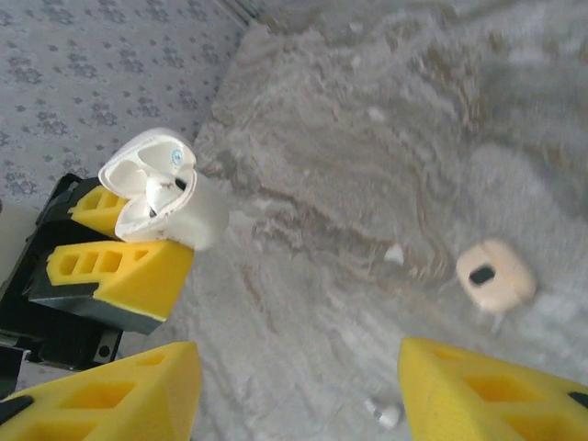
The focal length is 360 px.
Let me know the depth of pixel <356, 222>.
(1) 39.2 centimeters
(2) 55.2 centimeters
1
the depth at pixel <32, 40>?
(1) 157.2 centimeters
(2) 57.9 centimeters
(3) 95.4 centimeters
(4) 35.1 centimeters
2
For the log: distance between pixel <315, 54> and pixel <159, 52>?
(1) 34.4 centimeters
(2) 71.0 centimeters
1
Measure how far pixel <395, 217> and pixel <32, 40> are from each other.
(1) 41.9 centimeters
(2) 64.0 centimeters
2
